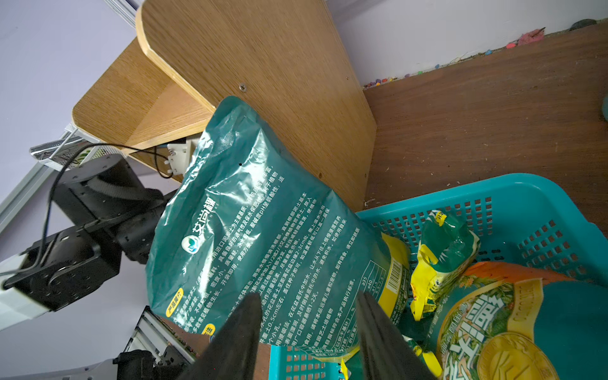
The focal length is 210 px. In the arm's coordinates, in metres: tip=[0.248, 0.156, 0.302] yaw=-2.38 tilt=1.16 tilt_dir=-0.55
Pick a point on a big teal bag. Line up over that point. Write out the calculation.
Big teal bag: at (256, 228)
Where the gripper would land: (414, 338)
Gap right in the picture ≈ -0.082 m
Gap up in the picture ≈ 0.074 m
Picture right, in the arm's axes = (cos(yaw), sin(yaw)) = (cos(-2.38), sin(-2.38)) = (-0.724, -0.690)
Picture up, in the arm's axes = (-sin(yaw), cos(yaw)) = (0.690, -0.724)
Move = gap right × picture right + gap up × picture up = -0.082 × (-0.724, -0.690) + 0.074 × (0.690, -0.724) = (0.110, 0.003) m
New position = tip + move = (0.248, 0.156) + (0.110, 0.003) = (0.358, 0.159) m
Distance to move = √(0.110² + 0.003²) = 0.110 m
Lined up already (within 0.02 m)? 0.110 ≥ 0.02, so no
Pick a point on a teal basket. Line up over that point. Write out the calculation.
Teal basket: at (526, 220)
Where the gripper would land: (414, 338)
Gap right in the picture ≈ 0.161 m
Gap up in the picture ≈ 0.102 m
Picture right, in the arm's axes = (cos(yaw), sin(yaw)) = (cos(-2.38), sin(-2.38)) = (-0.724, -0.690)
Picture up, in the arm's axes = (-sin(yaw), cos(yaw)) = (0.690, -0.724)
Move = gap right × picture right + gap up × picture up = 0.161 × (-0.724, -0.690) + 0.102 × (0.690, -0.724) = (-0.046, -0.185) m
New position = tip + move = (0.248, 0.156) + (-0.046, -0.185) = (0.202, -0.029) m
Distance to move = √((-0.046)² + (-0.185)²) = 0.191 m
Lined up already (within 0.02 m)? 0.191 ≥ 0.02, so no
